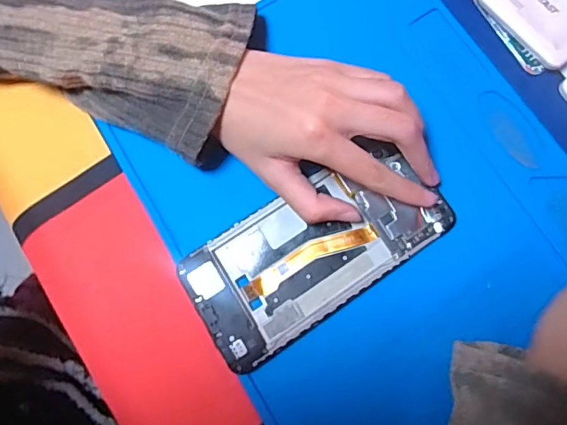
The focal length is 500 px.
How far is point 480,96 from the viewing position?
0.979 feet

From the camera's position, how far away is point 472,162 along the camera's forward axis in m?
0.296

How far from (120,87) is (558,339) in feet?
0.834

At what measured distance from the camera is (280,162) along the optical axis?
27.7 cm

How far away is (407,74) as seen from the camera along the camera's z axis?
12.27 inches

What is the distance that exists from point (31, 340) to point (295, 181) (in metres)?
0.303

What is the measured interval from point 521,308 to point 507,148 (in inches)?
3.66

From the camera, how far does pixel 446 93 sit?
30.4cm

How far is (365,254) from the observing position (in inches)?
11.46

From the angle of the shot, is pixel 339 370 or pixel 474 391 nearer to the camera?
pixel 474 391

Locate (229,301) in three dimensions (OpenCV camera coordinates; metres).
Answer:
(-0.028, 0.047, 0.291)

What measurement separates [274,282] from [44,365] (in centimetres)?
23.2

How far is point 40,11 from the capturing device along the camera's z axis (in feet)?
0.934

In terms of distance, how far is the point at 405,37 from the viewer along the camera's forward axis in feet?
1.022

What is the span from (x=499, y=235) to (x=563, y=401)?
0.321ft

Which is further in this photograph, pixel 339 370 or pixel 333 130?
pixel 339 370

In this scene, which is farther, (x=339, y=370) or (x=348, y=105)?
(x=339, y=370)

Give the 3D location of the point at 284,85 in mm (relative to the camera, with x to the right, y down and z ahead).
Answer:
(1, -70, 268)

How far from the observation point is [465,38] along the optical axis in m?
0.305

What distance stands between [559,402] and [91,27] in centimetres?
30.1

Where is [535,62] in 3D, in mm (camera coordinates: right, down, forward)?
(160, -95, 294)
